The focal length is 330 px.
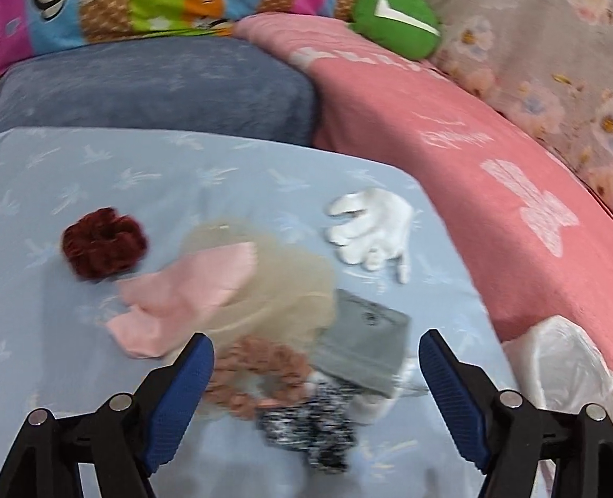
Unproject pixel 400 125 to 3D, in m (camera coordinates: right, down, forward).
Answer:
(0.166, -0.220, 0.530)

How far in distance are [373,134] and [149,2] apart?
65.9 cm

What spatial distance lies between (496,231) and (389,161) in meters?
0.231

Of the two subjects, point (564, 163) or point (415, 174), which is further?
point (564, 163)

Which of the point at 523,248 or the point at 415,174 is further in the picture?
the point at 415,174

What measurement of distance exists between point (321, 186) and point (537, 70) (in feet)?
3.043

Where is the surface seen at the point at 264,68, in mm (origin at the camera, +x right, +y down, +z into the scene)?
(-98, -413, 658)

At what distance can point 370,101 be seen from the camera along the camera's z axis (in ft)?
1.876

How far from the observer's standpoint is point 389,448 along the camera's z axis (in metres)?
0.208

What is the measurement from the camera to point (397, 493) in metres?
0.183

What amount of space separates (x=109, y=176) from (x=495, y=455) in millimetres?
394

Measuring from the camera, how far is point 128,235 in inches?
9.40

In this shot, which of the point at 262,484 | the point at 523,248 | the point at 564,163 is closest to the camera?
the point at 262,484

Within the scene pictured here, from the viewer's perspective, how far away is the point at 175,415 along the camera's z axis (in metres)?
0.078

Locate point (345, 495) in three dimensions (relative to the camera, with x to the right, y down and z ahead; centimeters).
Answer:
(2.6, 17.2, 17.7)

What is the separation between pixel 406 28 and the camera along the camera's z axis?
3.042ft

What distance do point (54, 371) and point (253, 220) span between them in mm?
235

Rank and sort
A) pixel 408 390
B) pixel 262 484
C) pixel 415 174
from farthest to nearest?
pixel 415 174, pixel 408 390, pixel 262 484

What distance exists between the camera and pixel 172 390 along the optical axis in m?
0.079

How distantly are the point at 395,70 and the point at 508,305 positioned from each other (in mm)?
658

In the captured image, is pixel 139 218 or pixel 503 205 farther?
pixel 503 205

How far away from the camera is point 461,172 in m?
0.467

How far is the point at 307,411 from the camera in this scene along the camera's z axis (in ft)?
0.641
